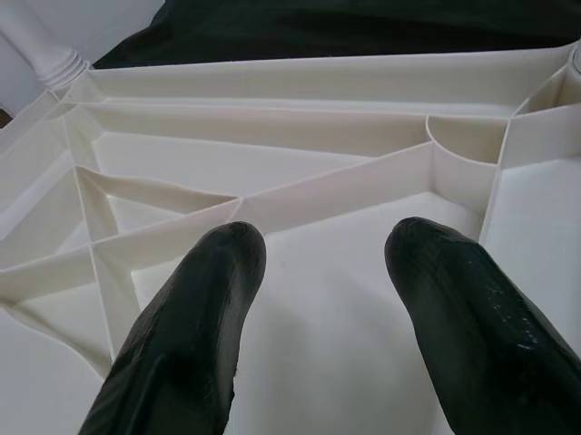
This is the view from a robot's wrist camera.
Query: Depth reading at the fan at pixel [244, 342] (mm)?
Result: Not visible
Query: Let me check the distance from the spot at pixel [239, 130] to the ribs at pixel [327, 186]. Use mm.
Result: 90
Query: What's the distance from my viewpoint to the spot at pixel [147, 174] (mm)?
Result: 257
